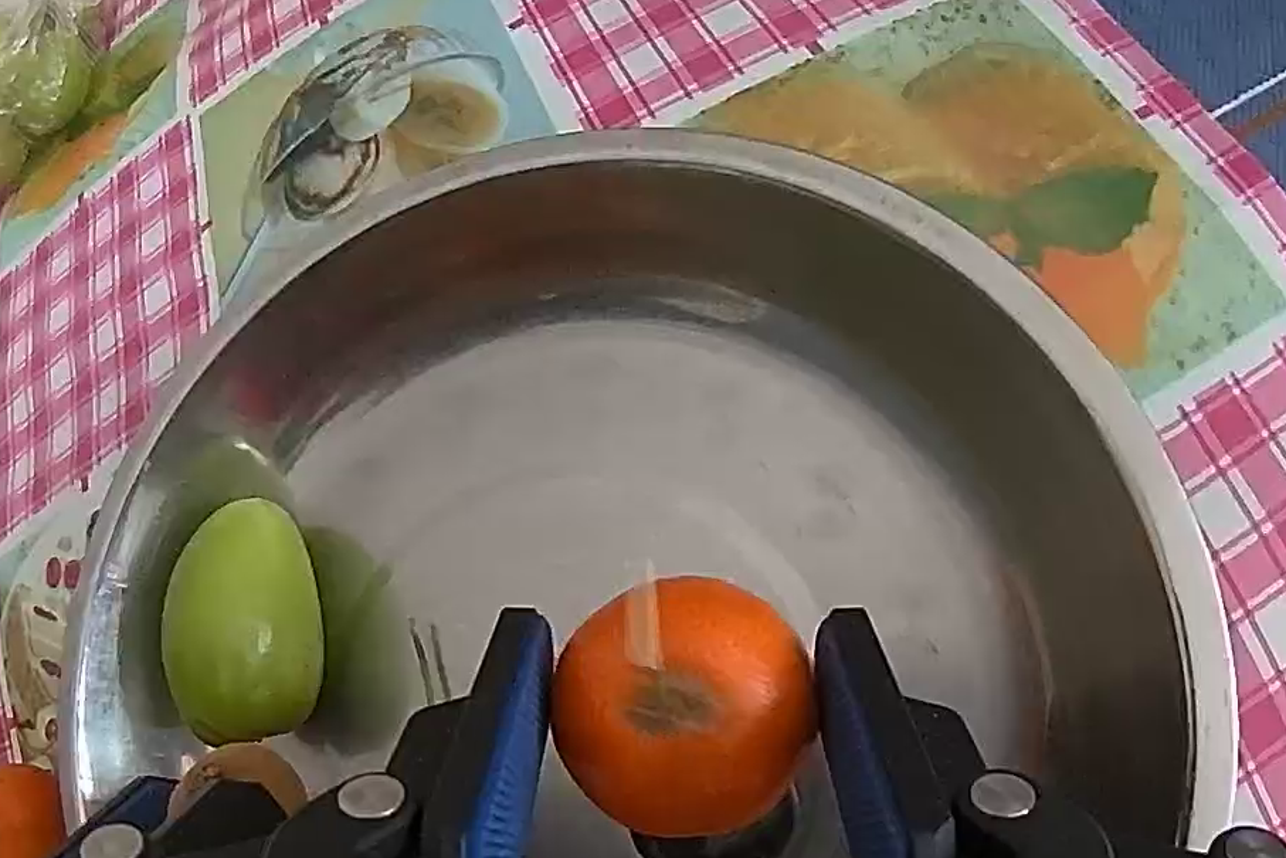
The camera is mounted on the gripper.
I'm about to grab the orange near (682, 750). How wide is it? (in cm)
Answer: around 3.4 cm
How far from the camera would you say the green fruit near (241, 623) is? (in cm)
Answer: around 15.4 cm
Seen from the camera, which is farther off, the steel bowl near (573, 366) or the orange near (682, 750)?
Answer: the steel bowl
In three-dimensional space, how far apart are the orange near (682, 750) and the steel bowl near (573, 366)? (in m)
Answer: around 0.102 m
